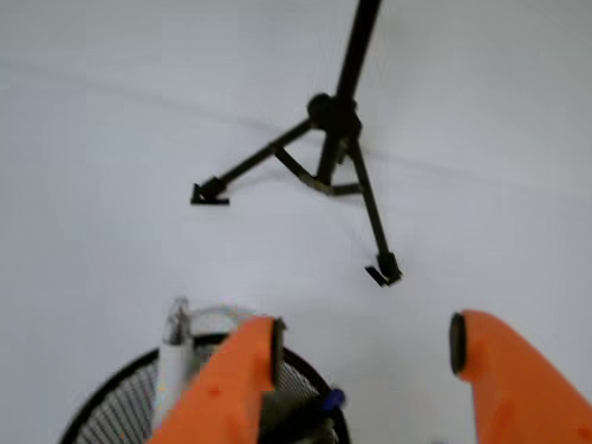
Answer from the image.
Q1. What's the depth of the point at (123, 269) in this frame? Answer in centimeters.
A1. The point at (123, 269) sits about 28.9 cm away.

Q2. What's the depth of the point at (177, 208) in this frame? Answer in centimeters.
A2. The point at (177, 208) sits about 33.2 cm away.

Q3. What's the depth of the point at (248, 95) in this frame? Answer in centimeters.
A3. The point at (248, 95) sits about 41.5 cm away.

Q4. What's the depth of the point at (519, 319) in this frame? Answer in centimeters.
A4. The point at (519, 319) sits about 29.6 cm away.

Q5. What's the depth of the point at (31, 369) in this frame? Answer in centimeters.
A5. The point at (31, 369) sits about 23.9 cm away.

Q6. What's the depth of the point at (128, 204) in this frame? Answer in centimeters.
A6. The point at (128, 204) sits about 33.0 cm away.

